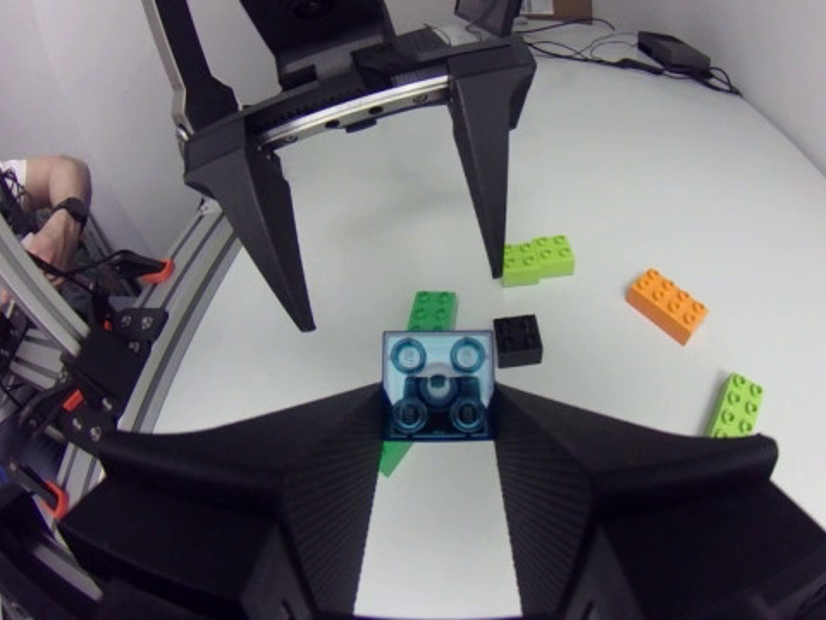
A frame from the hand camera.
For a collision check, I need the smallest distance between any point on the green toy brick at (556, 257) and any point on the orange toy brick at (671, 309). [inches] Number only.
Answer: 2.0
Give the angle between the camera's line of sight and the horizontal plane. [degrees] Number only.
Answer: 49
